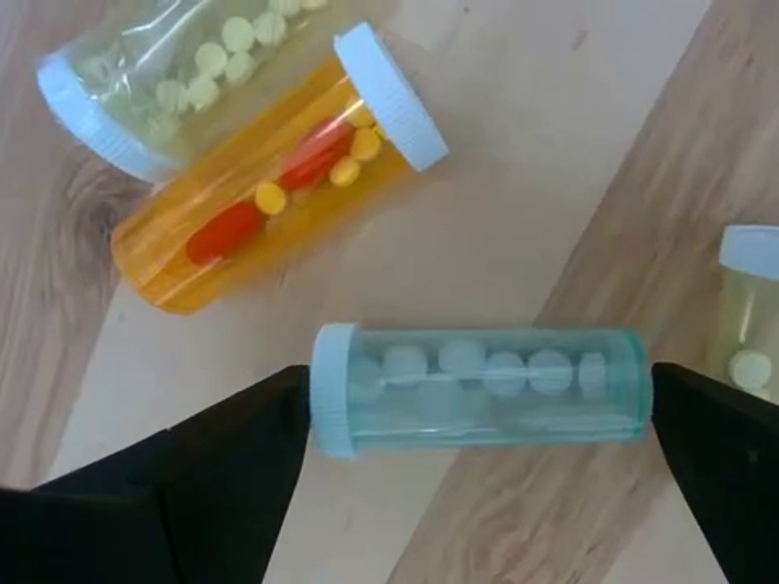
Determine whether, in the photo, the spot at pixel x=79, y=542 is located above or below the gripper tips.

The spot at pixel x=79, y=542 appears below the gripper tips in the photo.

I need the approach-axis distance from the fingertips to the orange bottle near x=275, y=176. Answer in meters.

Roughly 0.006 meters ahead of the tips.

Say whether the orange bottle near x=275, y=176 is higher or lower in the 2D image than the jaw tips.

In the 2D image, the orange bottle near x=275, y=176 appears higher than the jaw tips.

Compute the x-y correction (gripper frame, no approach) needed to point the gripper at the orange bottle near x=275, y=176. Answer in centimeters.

Aligning the claw with the orange bottle near x=275, y=176 in the gripper frame takes 4.1 centimeters to the left and 4.3 centimeters up.

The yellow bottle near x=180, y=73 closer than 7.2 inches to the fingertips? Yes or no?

yes

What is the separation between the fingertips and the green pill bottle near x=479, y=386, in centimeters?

Around 1.2 centimeters to the green pill bottle near x=479, y=386.

